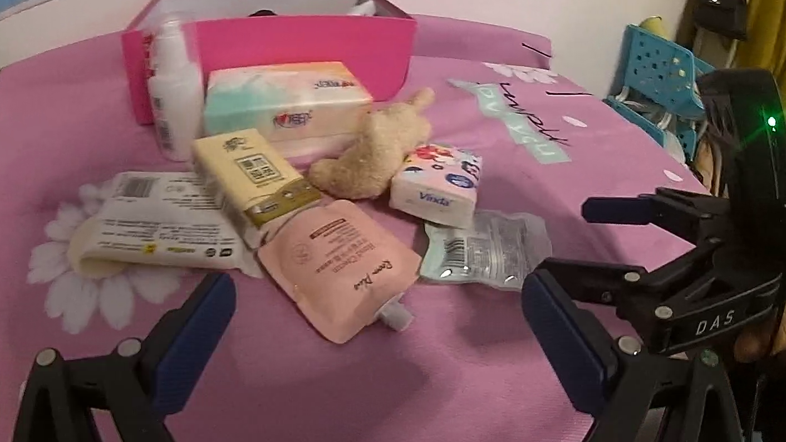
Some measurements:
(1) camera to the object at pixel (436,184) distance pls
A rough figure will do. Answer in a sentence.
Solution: Along the camera's viewing axis, the object at pixel (436,184) is 20 centimetres out.
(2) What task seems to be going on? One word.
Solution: Tidying
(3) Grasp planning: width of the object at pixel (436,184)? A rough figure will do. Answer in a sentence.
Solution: The estimated width of the object at pixel (436,184) is 5 centimetres.
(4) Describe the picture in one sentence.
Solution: Robot grippers reach over a table with a purple floral cloth, where tissue packs, pouches, a white bottle and a plush toy lie in front of a pink box.
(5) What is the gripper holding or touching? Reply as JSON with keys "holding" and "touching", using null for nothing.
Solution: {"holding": null, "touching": null}
